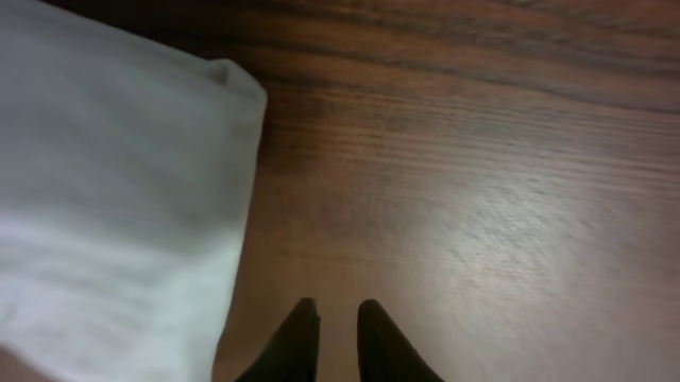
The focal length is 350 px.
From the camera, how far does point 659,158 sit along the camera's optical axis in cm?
11.3

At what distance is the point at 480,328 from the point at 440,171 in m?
0.082

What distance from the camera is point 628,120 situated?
10.8cm

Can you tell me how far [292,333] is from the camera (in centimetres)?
7.1

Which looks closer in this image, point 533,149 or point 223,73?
point 223,73

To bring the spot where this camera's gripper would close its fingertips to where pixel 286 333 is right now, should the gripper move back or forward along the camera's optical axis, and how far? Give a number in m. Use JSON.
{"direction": "back", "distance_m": 0.024}

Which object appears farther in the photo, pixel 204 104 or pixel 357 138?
pixel 357 138

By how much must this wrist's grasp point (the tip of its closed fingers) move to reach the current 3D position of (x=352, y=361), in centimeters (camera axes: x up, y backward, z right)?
(-5.0, -7.5, 0.8)

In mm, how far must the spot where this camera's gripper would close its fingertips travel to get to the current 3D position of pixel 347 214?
44

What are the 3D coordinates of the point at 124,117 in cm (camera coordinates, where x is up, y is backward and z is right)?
(1.9, -8.9, -5.5)

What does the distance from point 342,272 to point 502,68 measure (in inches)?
3.70

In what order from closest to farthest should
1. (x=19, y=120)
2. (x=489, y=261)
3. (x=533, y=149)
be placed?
(x=19, y=120) < (x=533, y=149) < (x=489, y=261)

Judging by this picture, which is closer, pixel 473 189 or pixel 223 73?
pixel 223 73

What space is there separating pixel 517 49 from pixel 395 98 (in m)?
0.037

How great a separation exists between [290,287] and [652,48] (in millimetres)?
147

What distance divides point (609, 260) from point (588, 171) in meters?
0.043

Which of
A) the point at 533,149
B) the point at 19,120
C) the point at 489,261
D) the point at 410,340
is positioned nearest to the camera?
the point at 19,120

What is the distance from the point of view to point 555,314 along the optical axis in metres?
0.148

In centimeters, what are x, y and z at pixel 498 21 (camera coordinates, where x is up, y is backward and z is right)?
(4.8, -9.7, 4.6)

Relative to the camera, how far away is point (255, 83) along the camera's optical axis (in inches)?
3.92

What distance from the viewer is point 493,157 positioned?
0.116 meters

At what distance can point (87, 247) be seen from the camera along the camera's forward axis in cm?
10.3

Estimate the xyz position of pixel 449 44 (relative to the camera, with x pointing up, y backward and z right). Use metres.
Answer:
(0.043, -0.100, 0.033)

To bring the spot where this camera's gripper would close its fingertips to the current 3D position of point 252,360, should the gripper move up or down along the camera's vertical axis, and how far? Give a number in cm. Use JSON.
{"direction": "down", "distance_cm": 5.1}

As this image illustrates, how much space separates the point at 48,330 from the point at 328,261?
0.336 feet

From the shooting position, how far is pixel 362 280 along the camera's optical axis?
145 mm

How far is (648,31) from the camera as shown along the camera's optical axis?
9.6 cm
